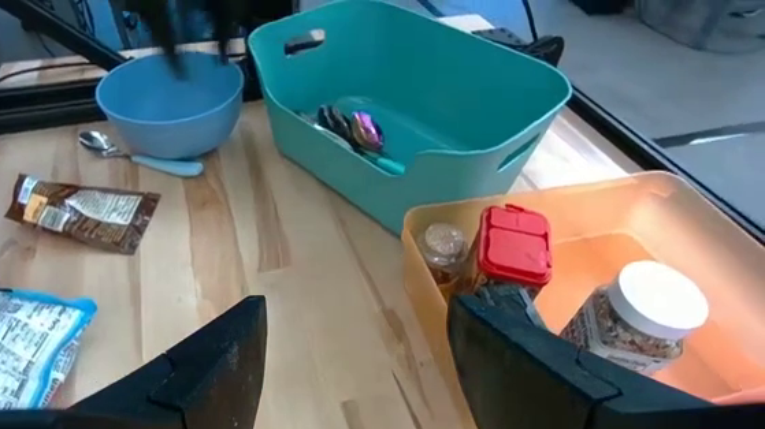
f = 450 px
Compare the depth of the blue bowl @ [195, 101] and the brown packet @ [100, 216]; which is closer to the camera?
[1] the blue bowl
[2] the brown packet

[2] the brown packet

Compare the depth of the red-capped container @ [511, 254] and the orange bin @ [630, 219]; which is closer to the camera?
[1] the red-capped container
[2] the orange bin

[1] the red-capped container

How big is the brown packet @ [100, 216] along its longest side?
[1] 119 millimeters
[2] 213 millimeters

[1] 119 millimeters

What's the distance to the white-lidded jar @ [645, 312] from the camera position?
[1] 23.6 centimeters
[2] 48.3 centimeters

[1] 23.6 centimeters

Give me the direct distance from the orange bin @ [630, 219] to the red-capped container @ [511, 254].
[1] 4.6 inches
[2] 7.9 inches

[2] 7.9 inches

